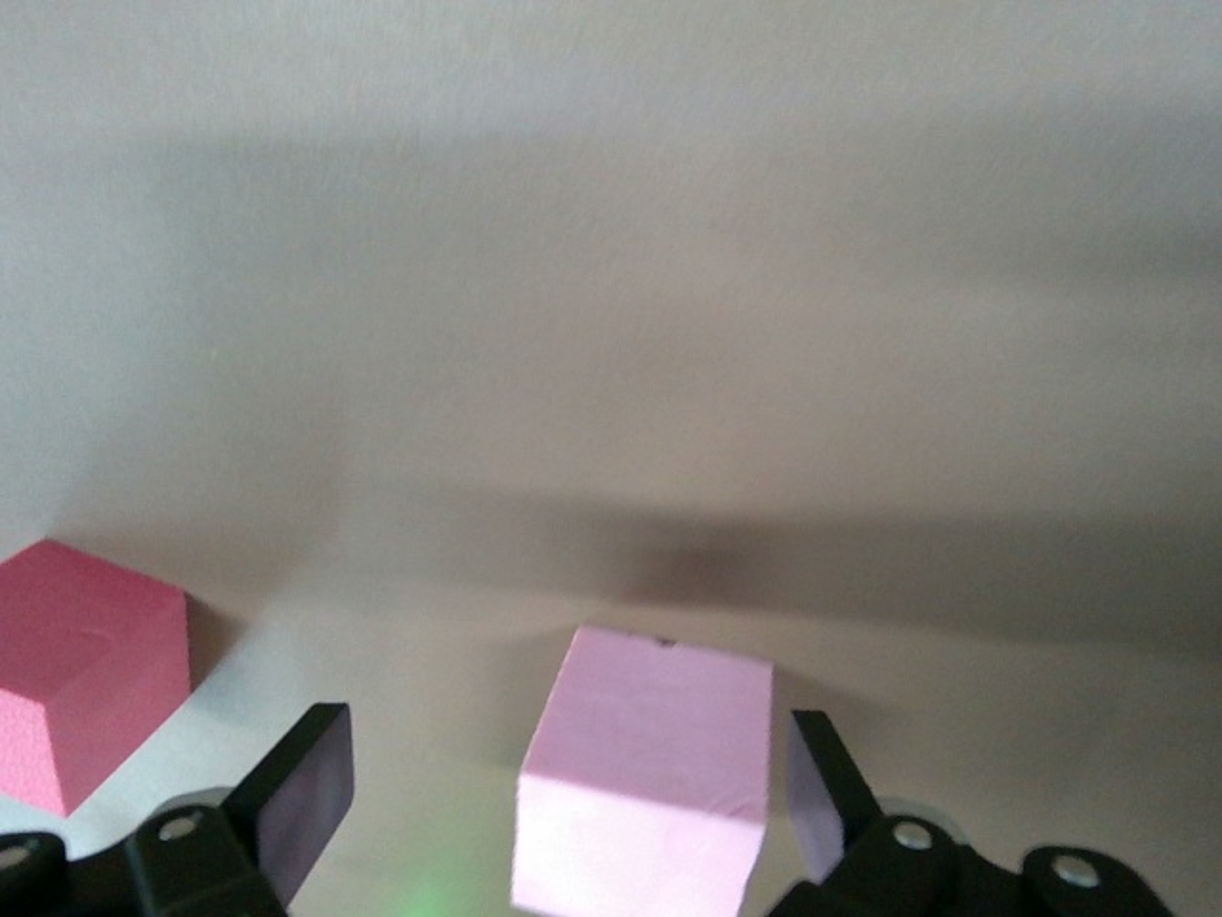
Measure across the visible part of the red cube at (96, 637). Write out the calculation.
Physical span: about 8.1 cm
Endpoints: (96, 556), (96, 788)
Span in pixels = 788 - 556 = 232 px
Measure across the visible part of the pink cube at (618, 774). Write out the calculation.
Physical span: about 6.2 cm
Endpoints: (521, 769), (767, 784)
Span in pixels = sqrt((767 - 521)^2 + (784 - 769)^2) = 246 px
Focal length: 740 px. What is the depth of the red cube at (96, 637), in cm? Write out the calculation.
Depth = focal length * physical span / span in pixels = 740 * 8.1 / 232 = 25.8 cm
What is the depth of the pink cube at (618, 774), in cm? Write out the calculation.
Depth = focal length * physical span / span in pixels = 740 * 6.2 / 246 = 18.7 cm
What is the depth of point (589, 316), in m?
0.19
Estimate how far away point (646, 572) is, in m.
0.22
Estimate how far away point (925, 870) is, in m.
0.10
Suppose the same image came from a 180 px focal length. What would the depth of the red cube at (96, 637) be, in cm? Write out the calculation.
Depth = focal length * physical span / span in pixels = 180 * 8.1 / 232 = 6.3 cm
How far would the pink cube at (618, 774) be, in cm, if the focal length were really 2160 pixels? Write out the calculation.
Depth = focal length * physical span / span in pixels = 2160 * 6.2 / 246 = 54.4 cm
